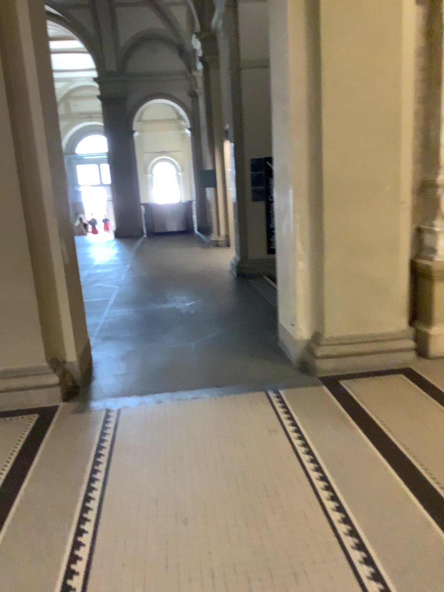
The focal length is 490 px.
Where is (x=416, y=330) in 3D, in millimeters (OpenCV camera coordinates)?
(1574, 332, 3943)

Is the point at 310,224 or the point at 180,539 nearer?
the point at 180,539

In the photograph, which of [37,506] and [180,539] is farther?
[37,506]

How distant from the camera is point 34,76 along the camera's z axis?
10.7 feet

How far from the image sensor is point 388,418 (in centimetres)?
300

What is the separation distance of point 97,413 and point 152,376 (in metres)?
0.69

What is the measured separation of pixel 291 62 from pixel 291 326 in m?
2.00

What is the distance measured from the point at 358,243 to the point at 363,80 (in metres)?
1.12

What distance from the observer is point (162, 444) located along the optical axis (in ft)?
9.48

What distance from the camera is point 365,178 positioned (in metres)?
3.50

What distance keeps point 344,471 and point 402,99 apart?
2611mm

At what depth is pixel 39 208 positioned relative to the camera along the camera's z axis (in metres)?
3.34

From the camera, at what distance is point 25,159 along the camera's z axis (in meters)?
3.25

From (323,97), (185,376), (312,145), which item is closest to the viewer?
(323,97)

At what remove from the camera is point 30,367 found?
3555mm

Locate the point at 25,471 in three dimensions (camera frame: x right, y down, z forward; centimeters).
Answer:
(-109, 101, 272)

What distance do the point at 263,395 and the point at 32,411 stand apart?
164 centimetres

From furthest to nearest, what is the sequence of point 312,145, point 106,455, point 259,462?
1. point 312,145
2. point 106,455
3. point 259,462

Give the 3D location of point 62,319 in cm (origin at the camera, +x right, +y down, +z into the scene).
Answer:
(-119, 22, 367)

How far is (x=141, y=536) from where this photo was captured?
2143mm

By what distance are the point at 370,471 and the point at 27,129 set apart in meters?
2.93

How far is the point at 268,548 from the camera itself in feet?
6.64

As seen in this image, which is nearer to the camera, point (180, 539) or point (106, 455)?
point (180, 539)
